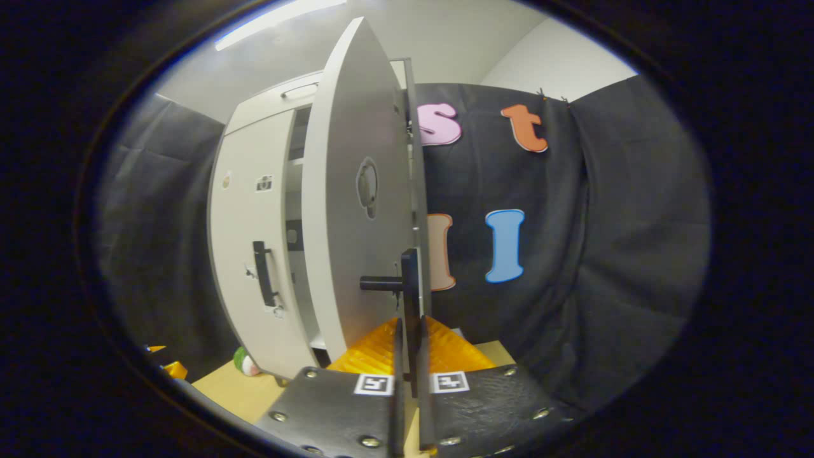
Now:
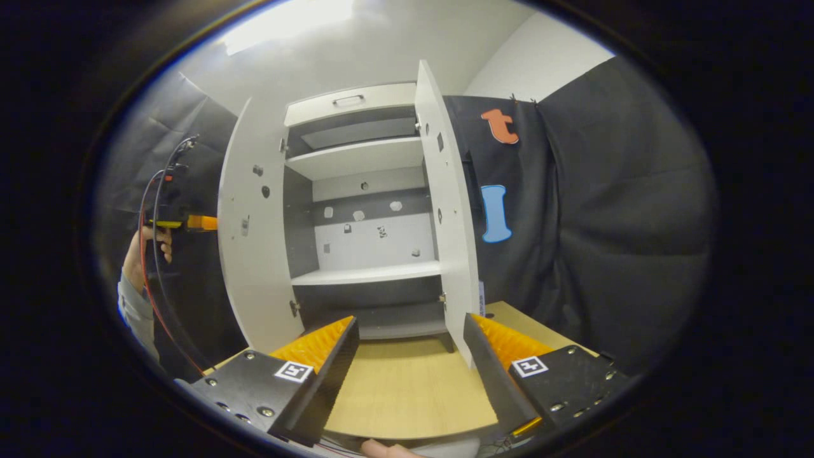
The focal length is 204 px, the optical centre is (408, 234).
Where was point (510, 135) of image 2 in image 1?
[537, 141]
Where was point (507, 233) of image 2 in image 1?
[518, 270]
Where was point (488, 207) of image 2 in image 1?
[497, 238]
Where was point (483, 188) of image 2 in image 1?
[494, 214]
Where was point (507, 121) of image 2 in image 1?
[535, 121]
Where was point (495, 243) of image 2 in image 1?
[500, 283]
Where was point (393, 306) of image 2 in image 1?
hidden
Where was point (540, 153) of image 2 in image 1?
[572, 168]
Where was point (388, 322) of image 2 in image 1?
hidden
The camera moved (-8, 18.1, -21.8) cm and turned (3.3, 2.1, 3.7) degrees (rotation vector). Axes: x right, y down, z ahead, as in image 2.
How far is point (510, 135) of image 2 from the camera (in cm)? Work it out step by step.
Same point in image 1: (537, 141)
Lens distortion: too large to triangulate
Estimated depth ~ 90.7 cm
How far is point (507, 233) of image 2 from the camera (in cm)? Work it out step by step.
Same point in image 1: (518, 270)
Lens distortion: too large to triangulate
Estimated depth ~ 93.3 cm
